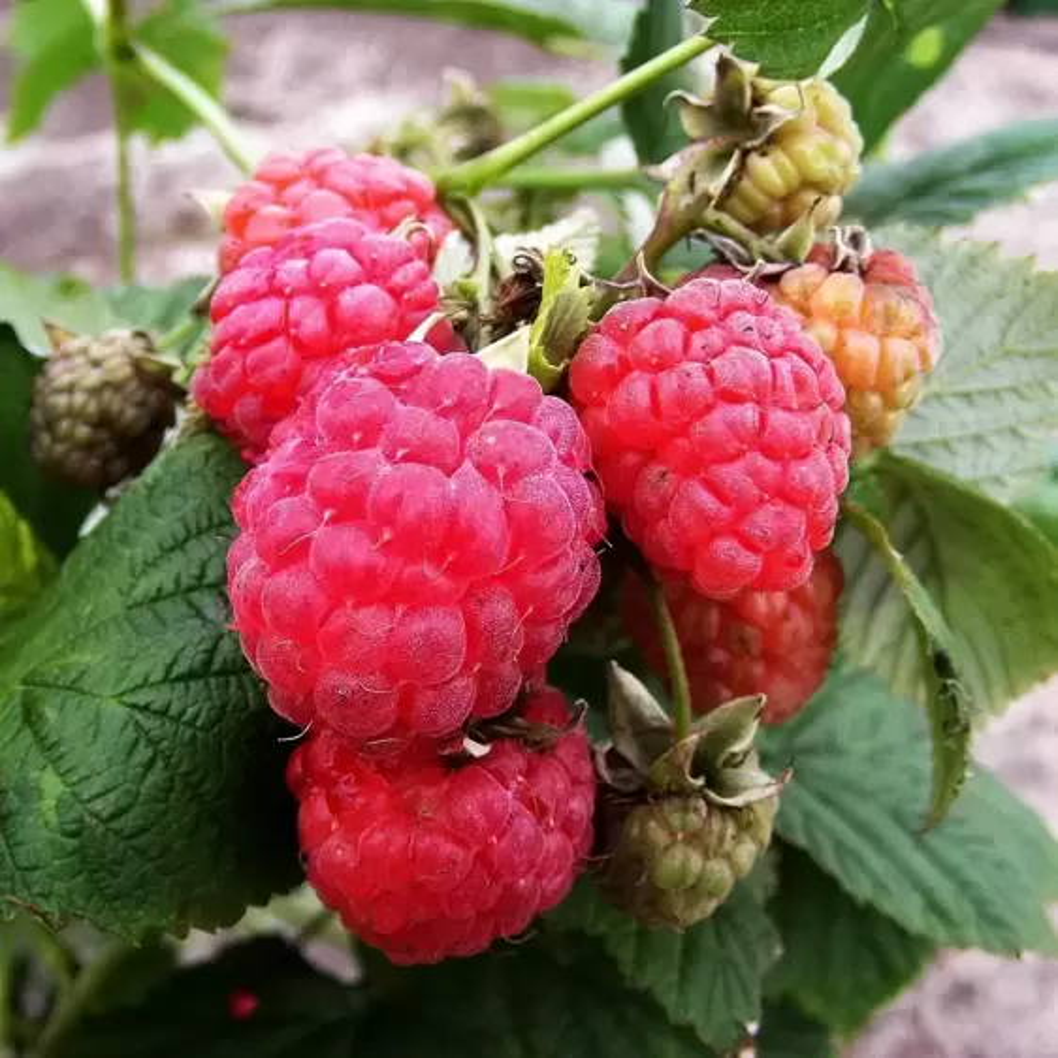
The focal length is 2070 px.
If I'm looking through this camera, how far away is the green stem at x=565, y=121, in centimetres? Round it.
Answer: 15 centimetres.
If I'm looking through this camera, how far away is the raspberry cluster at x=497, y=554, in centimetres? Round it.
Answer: 12 centimetres.
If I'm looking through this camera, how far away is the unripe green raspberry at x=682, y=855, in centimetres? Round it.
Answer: 14 centimetres.
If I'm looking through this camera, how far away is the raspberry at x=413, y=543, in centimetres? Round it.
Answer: 12 centimetres.
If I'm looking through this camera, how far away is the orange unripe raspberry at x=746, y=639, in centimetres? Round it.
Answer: 15 centimetres.
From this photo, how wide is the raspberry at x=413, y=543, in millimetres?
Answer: 20 millimetres.
